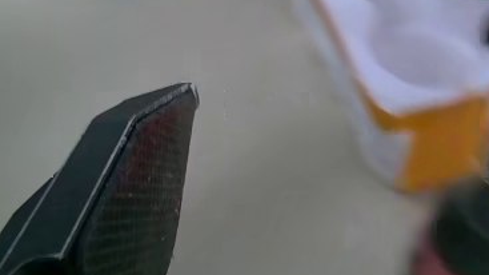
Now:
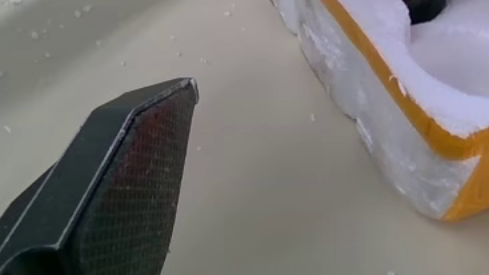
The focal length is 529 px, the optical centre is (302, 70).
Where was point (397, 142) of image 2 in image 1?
[360, 119]
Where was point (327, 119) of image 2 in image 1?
[320, 98]
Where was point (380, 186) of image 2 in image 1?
[354, 156]
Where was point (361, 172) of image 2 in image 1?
[341, 144]
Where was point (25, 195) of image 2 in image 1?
on the gripper
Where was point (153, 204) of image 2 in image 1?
on the gripper
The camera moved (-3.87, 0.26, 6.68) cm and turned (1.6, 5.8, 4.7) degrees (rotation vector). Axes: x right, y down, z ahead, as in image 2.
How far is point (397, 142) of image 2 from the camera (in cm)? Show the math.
Match in image 1: (360, 119)
Lens distortion: small
Corrected for the turn = (360, 119) rotated by (-1.6, -5.8, -4.7) degrees = (311, 131)
Disparity in x = 311 − 397 = -86 px
Pixels from centre = 311 − 302 = 9 px
Depth = (focal length × move right − pixels from centre × move ahead) / disparity = (529 × (-3.87) − 9 × 6.68) / (-86) = (-2047.23 − 60.12) / (-86) = -2107.35 / (-86) = 24.5 cm
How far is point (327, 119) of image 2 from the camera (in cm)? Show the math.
Match in image 1: (320, 98)
Lens distortion: small
Corrected for the turn = (320, 98) rotated by (-1.6, -5.8, -4.7) degrees = (269, 114)
Disparity in x = 269 − 327 = -58 px
Pixels from centre = 269 − 302 = -33 px
Depth = (focal length × move right − pixels from centre × move ahead) / disparity = (529 × (-3.87) − (-33) × 6.68) / (-58) = (-2047.23 − (-220.44)) / (-58) = -1826.79 / (-58) = 31.5 cm
